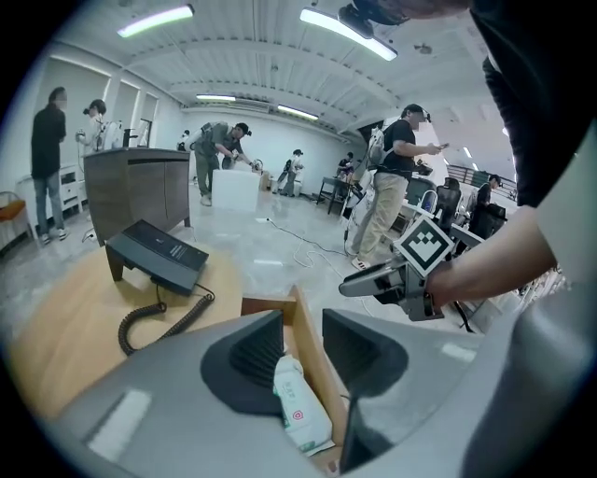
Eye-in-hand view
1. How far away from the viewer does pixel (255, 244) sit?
1.320 meters
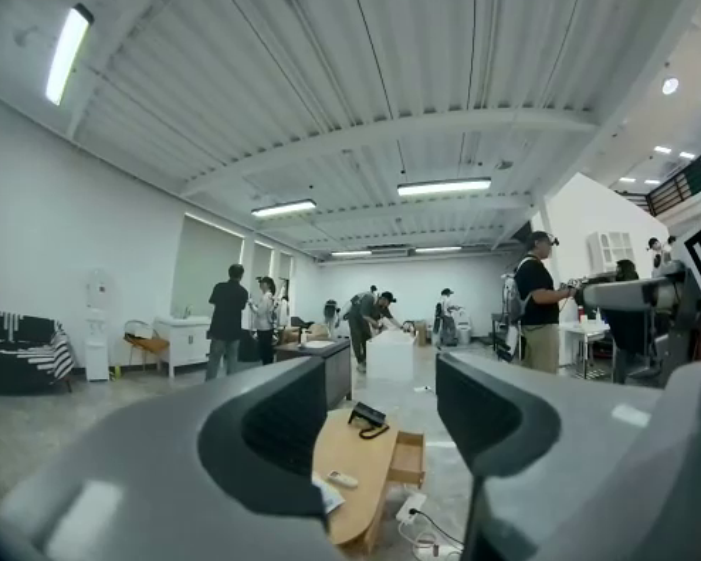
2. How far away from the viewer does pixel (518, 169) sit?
2.116 meters
